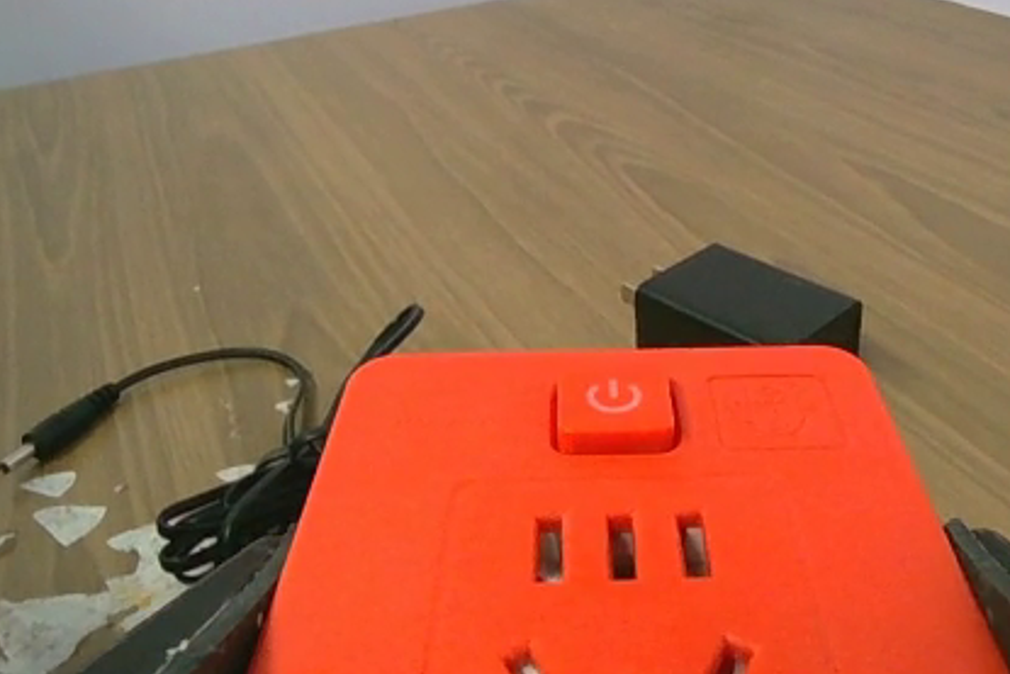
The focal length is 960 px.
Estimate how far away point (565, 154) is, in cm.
36.1
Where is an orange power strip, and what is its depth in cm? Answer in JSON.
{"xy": [626, 594], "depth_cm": 7.8}
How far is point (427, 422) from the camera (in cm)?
9.2
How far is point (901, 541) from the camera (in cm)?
8.3
